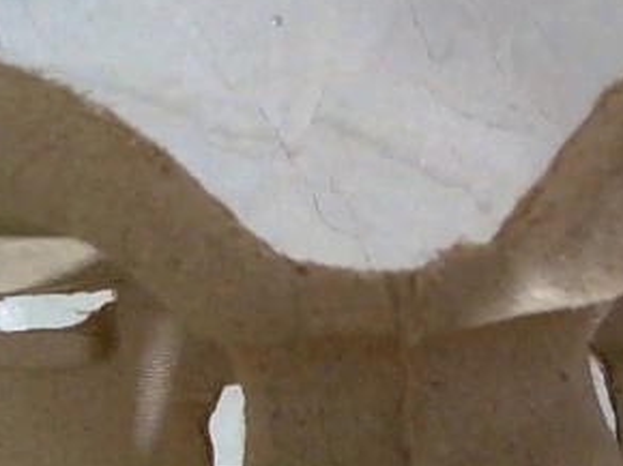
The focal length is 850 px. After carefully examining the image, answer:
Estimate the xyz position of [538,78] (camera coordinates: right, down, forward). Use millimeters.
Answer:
(89, -61, 322)

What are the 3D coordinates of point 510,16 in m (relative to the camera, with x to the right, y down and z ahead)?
(0.079, -0.086, 0.326)

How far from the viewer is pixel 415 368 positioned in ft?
0.212

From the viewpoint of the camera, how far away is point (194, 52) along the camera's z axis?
33.8 centimetres

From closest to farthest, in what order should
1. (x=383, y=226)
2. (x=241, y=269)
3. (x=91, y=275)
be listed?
(x=241, y=269) → (x=91, y=275) → (x=383, y=226)

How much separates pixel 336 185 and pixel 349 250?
2.5cm

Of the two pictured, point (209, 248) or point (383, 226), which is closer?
point (209, 248)

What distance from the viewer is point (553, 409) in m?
0.064

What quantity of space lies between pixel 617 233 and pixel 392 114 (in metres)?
0.268

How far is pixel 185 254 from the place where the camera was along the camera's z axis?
0.065 m

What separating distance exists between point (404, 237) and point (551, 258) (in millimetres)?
257

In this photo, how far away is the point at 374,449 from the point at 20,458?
0.207ft

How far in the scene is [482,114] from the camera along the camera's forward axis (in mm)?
322

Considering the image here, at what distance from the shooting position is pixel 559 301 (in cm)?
6.4

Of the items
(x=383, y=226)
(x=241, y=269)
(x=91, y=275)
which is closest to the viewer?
(x=241, y=269)

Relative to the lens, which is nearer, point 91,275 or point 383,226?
point 91,275

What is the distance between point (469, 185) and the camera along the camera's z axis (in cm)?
31.9

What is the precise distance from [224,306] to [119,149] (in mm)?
14

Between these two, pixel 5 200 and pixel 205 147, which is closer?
pixel 5 200

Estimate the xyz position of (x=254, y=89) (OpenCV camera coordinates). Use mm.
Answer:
(-22, -56, 333)

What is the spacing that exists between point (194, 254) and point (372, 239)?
258mm

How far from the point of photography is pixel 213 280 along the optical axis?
0.065 m

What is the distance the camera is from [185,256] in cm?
6.5
